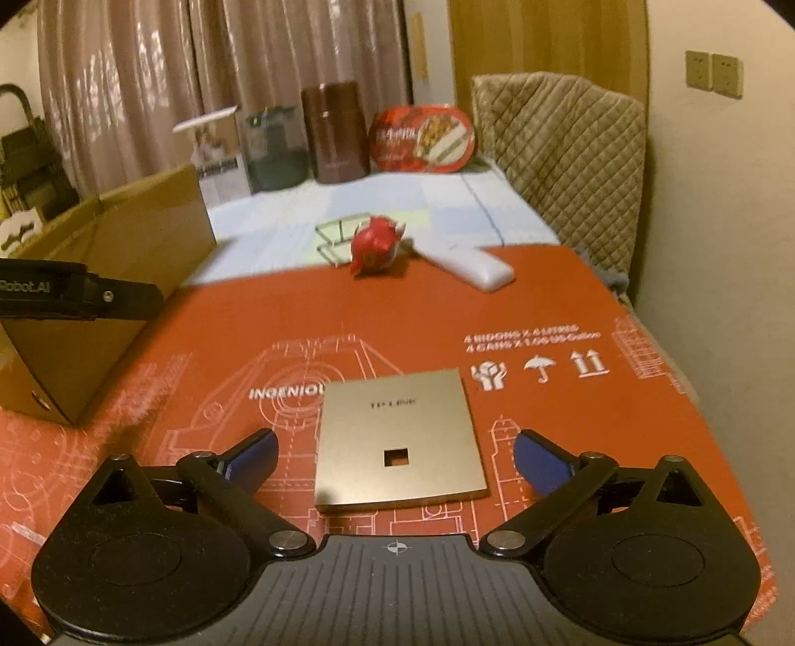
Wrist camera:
the red figurine aperture needed: 45 millimeters
measured depth of the red figurine: 337 millimeters
the cardboard box at pixel (208, 140) range from camera: 554 millimeters
